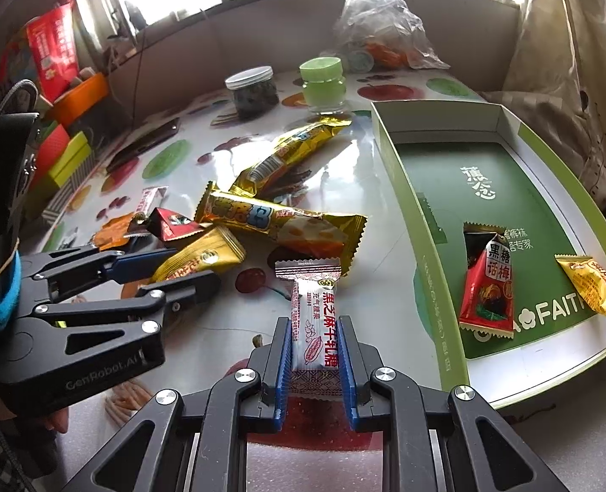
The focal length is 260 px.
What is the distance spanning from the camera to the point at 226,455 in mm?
44

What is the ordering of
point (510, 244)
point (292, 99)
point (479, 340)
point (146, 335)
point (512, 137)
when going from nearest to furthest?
1. point (146, 335)
2. point (479, 340)
3. point (510, 244)
4. point (512, 137)
5. point (292, 99)

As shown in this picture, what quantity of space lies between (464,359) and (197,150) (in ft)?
1.126

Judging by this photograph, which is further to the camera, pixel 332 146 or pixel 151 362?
pixel 332 146

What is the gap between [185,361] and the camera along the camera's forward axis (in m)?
0.136

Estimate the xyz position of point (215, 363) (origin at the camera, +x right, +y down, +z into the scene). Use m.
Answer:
(-0.050, 0.066, 0.132)

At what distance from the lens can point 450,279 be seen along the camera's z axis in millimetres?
130

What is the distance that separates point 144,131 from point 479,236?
62.5 cm

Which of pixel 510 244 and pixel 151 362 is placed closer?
pixel 151 362

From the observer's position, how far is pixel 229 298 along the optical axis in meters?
0.157

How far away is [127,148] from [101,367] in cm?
48.8

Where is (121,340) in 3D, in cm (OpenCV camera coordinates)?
(-6.7, 3.3, 7.4)

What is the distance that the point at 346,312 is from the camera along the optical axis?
136mm

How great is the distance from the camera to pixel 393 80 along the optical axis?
1.145ft

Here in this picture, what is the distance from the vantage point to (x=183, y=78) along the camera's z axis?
509 millimetres

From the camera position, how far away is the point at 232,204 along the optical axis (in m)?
0.174
